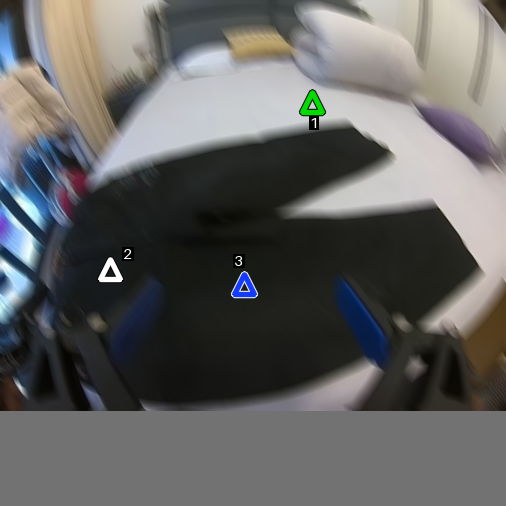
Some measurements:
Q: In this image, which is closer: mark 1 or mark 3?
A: Mark 3.
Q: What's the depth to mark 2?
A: ~18.4 cm.
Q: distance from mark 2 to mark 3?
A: ~15.5 cm.
